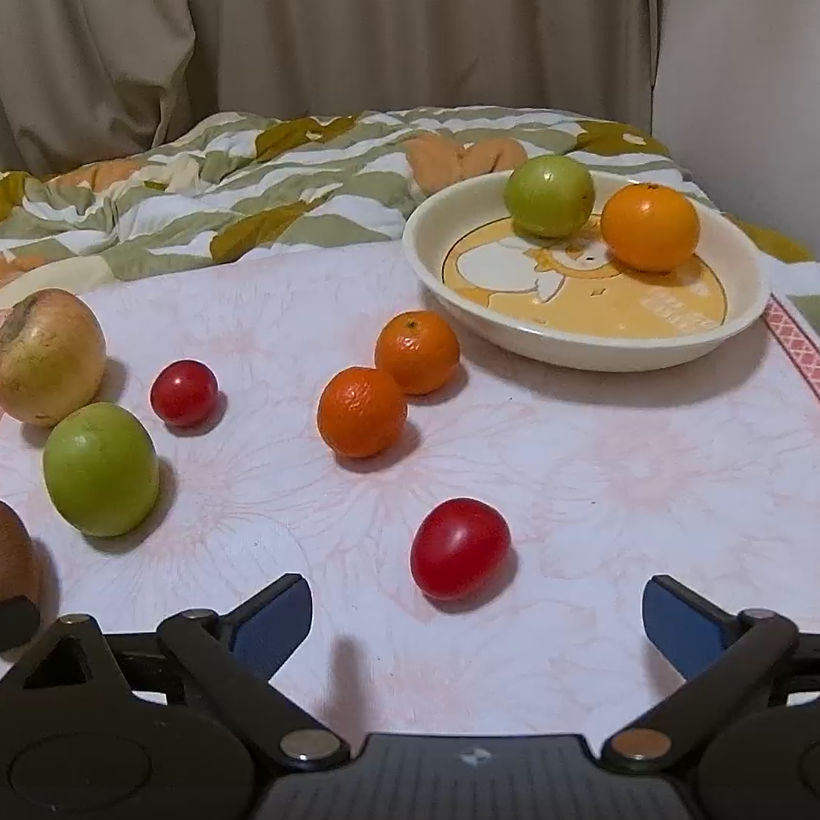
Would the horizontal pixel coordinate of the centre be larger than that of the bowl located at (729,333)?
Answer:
no
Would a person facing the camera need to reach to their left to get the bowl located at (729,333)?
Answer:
yes
